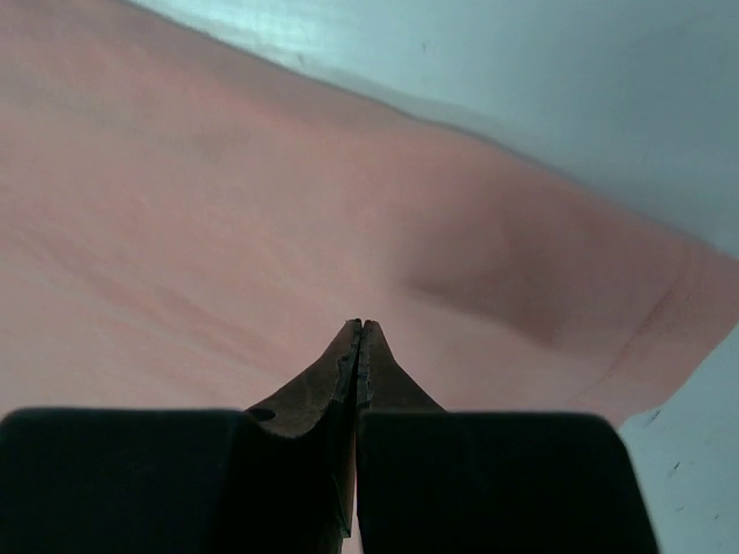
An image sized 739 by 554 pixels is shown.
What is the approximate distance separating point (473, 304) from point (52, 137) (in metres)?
0.171

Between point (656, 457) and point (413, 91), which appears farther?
point (656, 457)

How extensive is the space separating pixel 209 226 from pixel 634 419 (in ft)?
0.665

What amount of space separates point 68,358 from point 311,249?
0.430ft

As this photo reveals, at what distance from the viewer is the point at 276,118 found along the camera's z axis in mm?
157

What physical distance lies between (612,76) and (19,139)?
0.210 meters

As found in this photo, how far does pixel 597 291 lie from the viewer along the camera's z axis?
0.177 meters

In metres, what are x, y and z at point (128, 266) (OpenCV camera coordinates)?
(-0.103, -0.004, 0.186)

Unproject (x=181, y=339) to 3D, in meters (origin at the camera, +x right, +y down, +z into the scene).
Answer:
(-0.087, 0.029, 0.200)

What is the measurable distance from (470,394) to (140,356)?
0.494 feet

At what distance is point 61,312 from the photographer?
0.198 metres

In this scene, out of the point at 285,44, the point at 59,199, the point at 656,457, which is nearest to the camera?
the point at 285,44

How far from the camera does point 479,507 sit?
3.0cm

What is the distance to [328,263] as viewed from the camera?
18.0cm

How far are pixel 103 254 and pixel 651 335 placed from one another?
22.7 cm

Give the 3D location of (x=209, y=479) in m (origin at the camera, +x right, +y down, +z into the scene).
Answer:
(-0.012, 0.014, 0.031)

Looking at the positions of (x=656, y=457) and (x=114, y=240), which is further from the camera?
(x=656, y=457)

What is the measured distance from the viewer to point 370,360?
0.349ft

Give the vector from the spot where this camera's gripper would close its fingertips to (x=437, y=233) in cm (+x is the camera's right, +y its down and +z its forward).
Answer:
(2.7, -3.4, 2.2)

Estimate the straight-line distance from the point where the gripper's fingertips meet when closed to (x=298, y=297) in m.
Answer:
0.048

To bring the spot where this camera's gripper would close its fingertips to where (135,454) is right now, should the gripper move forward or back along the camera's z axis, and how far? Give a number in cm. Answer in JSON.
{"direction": "back", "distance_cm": 11.7}

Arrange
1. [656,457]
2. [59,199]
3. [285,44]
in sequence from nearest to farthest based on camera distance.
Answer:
1. [285,44]
2. [59,199]
3. [656,457]

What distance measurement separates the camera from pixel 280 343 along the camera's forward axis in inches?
7.77

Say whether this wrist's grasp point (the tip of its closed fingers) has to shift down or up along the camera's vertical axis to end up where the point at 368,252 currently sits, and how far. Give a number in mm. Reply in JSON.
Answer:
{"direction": "up", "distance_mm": 27}

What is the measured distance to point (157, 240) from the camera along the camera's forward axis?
180 millimetres

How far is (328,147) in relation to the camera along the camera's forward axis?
16.0cm
